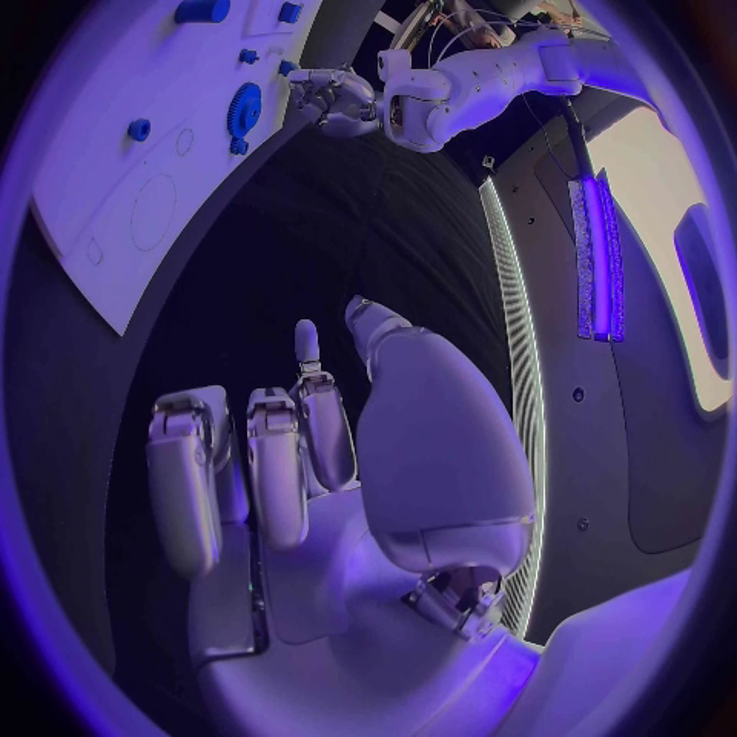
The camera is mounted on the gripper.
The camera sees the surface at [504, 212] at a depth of 1.7 m.
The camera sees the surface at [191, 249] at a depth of 0.2 m.
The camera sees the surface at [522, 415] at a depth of 1.0 m.
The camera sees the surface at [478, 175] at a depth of 2.0 m.
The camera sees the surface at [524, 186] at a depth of 1.4 m.
